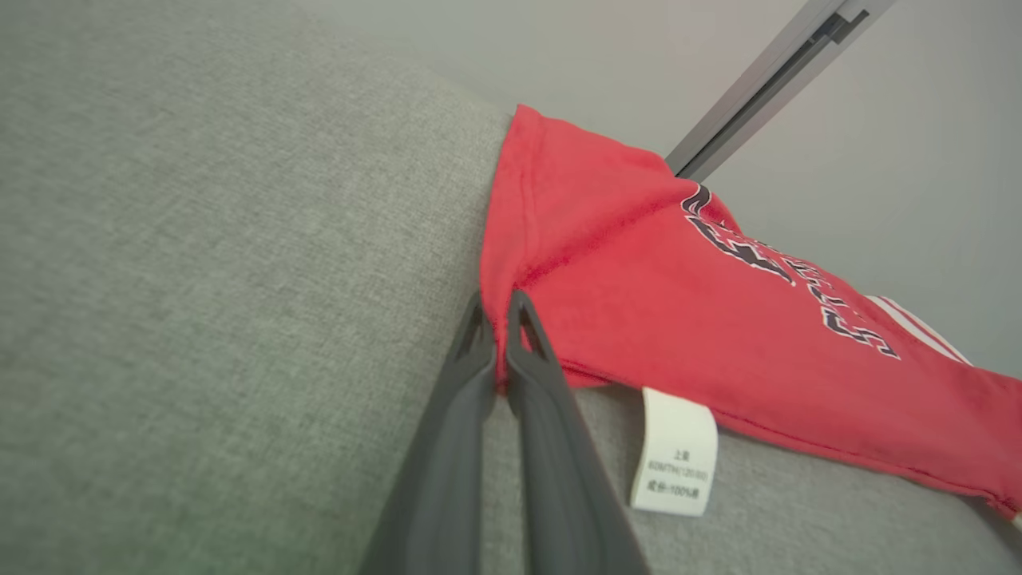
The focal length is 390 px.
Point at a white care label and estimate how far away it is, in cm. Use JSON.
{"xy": [675, 450], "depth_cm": 10.6}
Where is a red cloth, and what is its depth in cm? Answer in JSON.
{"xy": [679, 303], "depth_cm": 16.7}
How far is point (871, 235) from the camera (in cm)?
53.4
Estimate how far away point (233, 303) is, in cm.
9.7
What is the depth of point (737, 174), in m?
0.532
